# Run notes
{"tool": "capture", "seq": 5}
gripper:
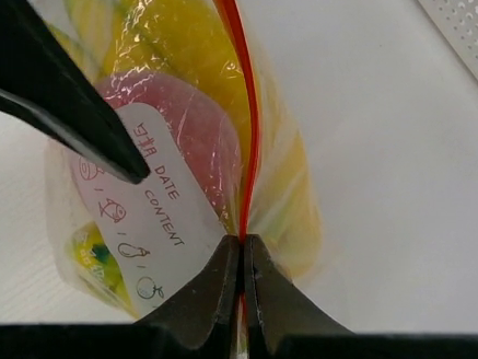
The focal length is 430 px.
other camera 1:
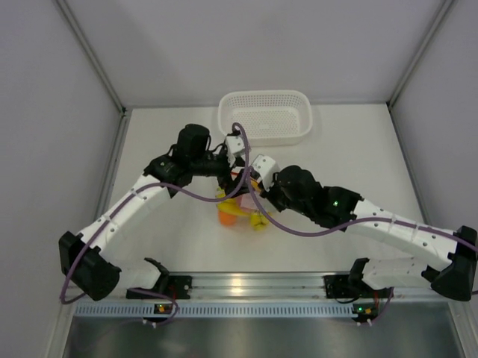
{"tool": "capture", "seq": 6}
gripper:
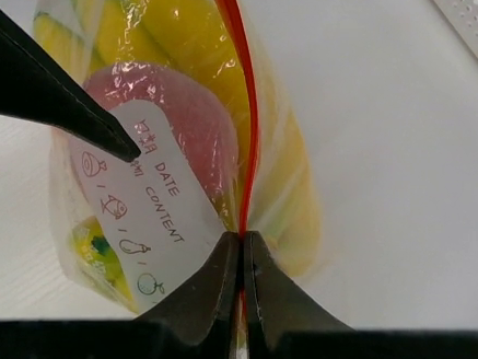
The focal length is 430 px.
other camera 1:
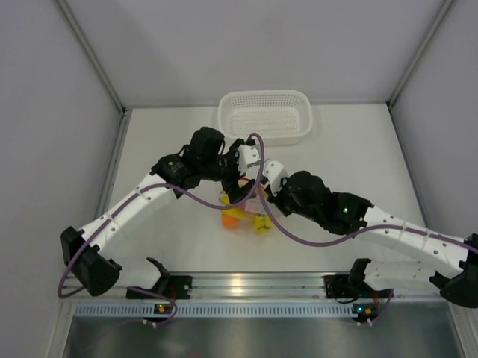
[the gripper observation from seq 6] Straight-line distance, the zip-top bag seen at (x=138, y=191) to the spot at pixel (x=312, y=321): 8.7 cm.
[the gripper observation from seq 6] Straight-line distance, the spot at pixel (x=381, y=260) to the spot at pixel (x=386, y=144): 10.5 cm.
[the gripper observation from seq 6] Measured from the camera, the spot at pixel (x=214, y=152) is 15.8 cm away.
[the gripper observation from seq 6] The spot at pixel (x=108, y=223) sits 15.0 cm from the camera.
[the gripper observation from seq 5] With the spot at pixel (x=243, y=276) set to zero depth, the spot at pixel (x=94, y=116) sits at -2.4 cm.
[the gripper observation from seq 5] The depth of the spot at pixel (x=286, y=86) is 38.2 cm.
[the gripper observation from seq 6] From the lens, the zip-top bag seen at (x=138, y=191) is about 14.7 cm away.
